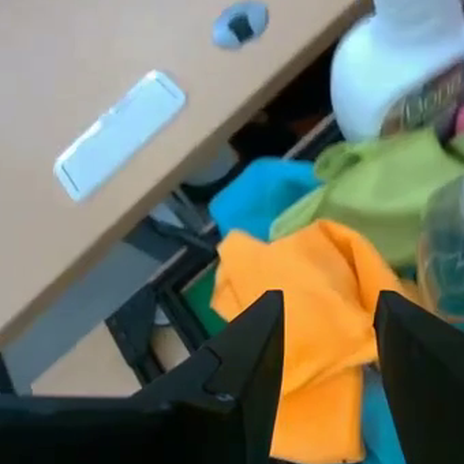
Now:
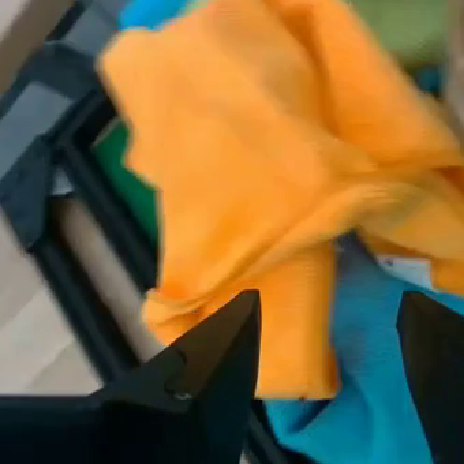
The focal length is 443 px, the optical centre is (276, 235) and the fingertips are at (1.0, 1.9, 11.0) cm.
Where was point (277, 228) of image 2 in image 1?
[334, 357]
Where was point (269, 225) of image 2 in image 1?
[329, 355]
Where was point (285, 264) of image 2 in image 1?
[338, 376]
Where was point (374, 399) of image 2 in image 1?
[386, 463]
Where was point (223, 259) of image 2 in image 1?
[298, 373]
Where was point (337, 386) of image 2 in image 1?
[364, 454]
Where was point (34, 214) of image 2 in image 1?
[139, 337]
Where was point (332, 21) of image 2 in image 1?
[360, 247]
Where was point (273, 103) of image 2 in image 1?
[334, 292]
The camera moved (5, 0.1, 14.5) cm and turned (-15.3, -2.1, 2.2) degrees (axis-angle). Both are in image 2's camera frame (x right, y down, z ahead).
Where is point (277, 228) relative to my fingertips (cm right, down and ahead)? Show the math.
Match in image 1: (334, 357)
Lens distortion: small
With the camera's turn undone = (334, 357) rotated by (15.3, 2.1, -2.2) degrees = (351, 234)
Disparity in x = 351 - 277 = 74 px
Pixels from centre = 351 - 276 = 75 px
Depth = (focal length * move right - pixels from centre * move ahead) / disparity = (443 * 5 - 75 * 14.5) / 74 = (2215 - 1087.5) / 74 = 1127.5 / 74 = 15.2 cm
Right of the camera = (x - centre x) * depth / focal length = (277 - 276) * 15.2 / 443 = 0.0 cm
Down from the camera = (y - centre y) * depth / focal length = (228 - 235) * 15.2 / 443 = -0.2 cm
Offset = (right, down, depth) - fingertips = (0.0, -0.2, 15.2) - (1.0, 1.9, 11.0) = (-1.0, -2.1, 4.2) cm
Between the fingers? no
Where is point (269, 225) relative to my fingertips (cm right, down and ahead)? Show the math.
Match in image 1: (329, 355)
Lens distortion: small
With the camera's turn undone = (329, 355) rotated by (15.3, 2.1, -2.2) degrees = (346, 232)
Disparity in x = 346 - 269 = 77 px
Pixels from centre = 346 - 276 = 70 px
Depth = (focal length * move right - pixels from centre * move ahead) / disparity = (443 * 5 - 70 * 14.5) / 77 = (2215 - 1015) / 77 = 1200 / 77 = 15.6 cm
Right of the camera = (x - centre x) * depth / focal length = (269 - 276) * 15.6 / 443 = -0.2 cm
Down from the camera = (y - centre y) * depth / focal length = (225 - 235) * 15.6 / 443 = -0.4 cm
Offset = (right, down, depth) - fingertips = (-0.2, -0.4, 15.6) - (1.0, 1.9, 11.0) = (-1.2, -2.3, 4.6) cm
Between the fingers? no
